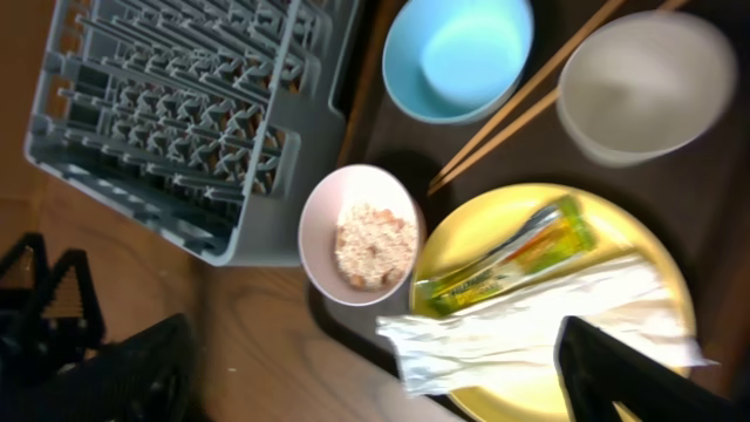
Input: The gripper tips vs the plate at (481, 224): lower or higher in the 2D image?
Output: Lower.
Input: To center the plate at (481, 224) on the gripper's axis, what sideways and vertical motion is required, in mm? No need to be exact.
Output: right: 89 / down: 71
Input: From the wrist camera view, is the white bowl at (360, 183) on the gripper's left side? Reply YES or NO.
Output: YES.
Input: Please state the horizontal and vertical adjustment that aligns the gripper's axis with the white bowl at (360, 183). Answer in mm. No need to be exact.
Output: left: 12 / down: 52
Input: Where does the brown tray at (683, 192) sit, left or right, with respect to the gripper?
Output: right
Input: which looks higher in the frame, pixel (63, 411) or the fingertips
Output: The fingertips.
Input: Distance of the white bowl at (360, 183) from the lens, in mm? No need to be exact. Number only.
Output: 349
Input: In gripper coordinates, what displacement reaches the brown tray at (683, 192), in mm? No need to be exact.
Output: right: 209 / down: 24 / forward: 165
